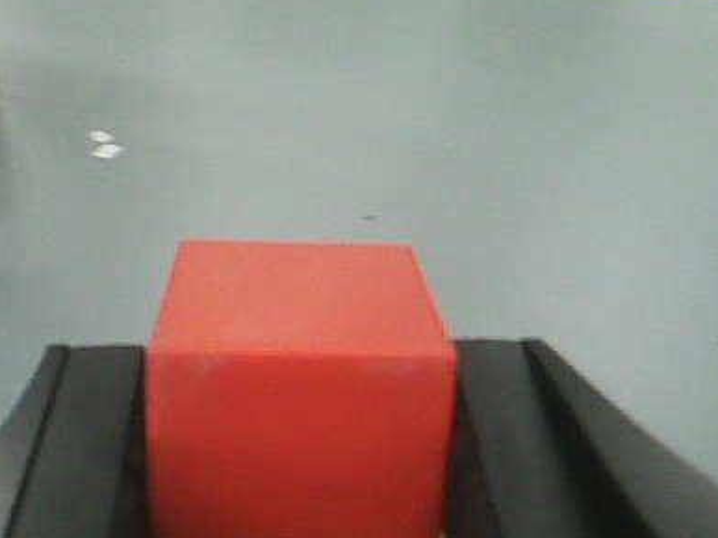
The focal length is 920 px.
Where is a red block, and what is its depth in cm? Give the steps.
Position in the image: (299, 362)
Opposite edges: (146, 423), (449, 427)
Apparent span = √((449 − 146)² + (427 − 423)²) = 303 px
Actual span ≈ 3.4 cm
Distance = focal length × actual span ÷ apparent span = 920 × 3.4 ÷ 303 = 10.3 cm
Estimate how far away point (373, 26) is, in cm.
287.0
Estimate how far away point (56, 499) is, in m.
0.088
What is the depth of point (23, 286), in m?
1.707
